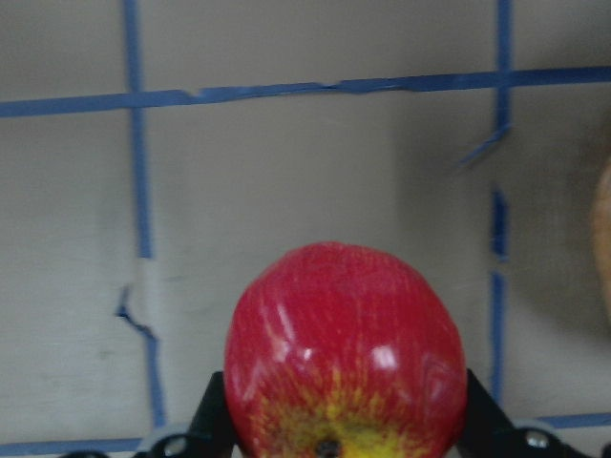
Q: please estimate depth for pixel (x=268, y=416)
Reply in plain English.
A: In camera coordinates, pixel (x=268, y=416) has a depth of 11.2 cm.
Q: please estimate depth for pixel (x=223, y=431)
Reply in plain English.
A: In camera coordinates, pixel (x=223, y=431) has a depth of 11.5 cm.
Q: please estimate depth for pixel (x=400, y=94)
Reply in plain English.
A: In camera coordinates, pixel (x=400, y=94) has a depth of 28.6 cm.
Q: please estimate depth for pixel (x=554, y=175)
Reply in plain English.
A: In camera coordinates, pixel (x=554, y=175) has a depth of 29.3 cm.
